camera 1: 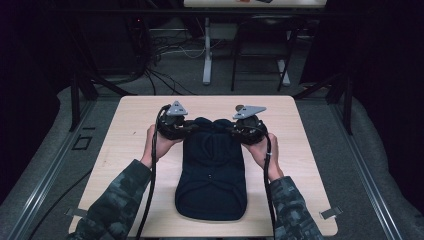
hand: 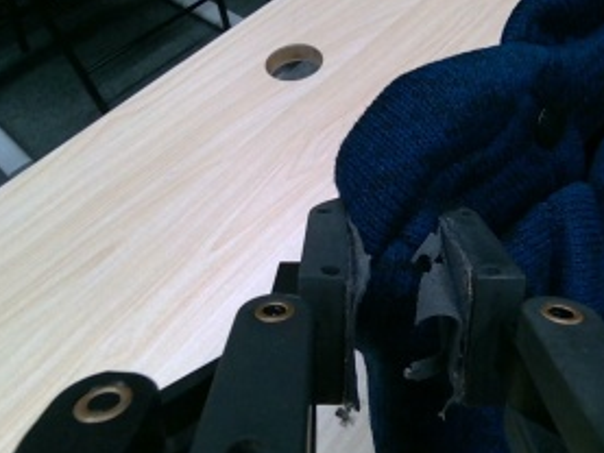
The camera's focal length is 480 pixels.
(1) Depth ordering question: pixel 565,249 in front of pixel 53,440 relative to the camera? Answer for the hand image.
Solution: no
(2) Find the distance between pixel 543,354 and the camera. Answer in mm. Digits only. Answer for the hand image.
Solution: 58
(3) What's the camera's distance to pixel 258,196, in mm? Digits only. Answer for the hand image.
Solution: 330
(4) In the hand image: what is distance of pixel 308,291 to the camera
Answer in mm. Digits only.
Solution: 77
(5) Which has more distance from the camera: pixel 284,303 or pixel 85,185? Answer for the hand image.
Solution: pixel 85,185
